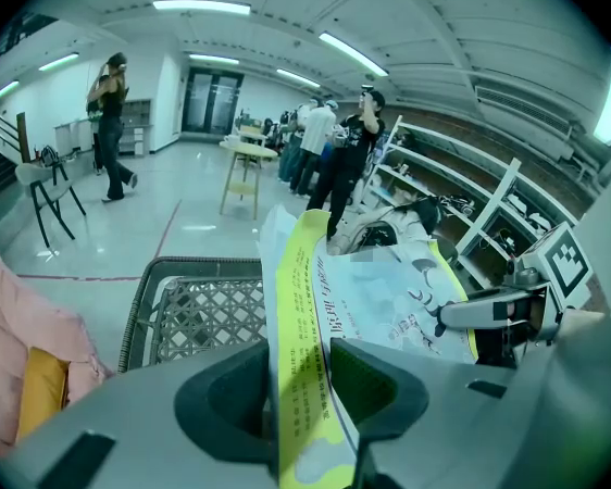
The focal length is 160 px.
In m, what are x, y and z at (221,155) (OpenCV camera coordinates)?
(-2.169, -2.342, 3.766)

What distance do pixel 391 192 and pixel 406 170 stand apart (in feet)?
1.64

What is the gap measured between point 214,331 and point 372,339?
0.930 ft

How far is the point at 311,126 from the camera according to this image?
2220 millimetres

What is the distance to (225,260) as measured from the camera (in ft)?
1.29

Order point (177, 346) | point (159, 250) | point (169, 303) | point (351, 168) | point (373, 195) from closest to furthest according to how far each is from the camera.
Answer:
1. point (177, 346)
2. point (169, 303)
3. point (159, 250)
4. point (351, 168)
5. point (373, 195)

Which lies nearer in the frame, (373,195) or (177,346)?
(177,346)

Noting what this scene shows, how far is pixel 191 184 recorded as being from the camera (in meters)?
2.10

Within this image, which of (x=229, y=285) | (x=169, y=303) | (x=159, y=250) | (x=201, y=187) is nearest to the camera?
(x=169, y=303)

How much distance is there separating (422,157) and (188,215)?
3.24m

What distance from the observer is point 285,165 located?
307.3 centimetres

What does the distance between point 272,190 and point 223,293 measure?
2639mm

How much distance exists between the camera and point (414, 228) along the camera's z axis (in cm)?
85.6

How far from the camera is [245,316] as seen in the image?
1.018 feet

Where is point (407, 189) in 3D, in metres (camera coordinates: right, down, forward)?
(1.748, -0.972, 2.539)

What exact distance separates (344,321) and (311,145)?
2.73 meters

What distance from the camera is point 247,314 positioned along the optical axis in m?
0.32

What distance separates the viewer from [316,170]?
9.136 ft

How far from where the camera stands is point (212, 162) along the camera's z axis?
10.301ft

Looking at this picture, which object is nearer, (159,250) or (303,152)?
(159,250)

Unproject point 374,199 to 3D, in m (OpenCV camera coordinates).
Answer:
(1.528, -1.018, 3.469)

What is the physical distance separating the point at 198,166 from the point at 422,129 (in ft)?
13.11

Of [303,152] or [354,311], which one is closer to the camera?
[354,311]
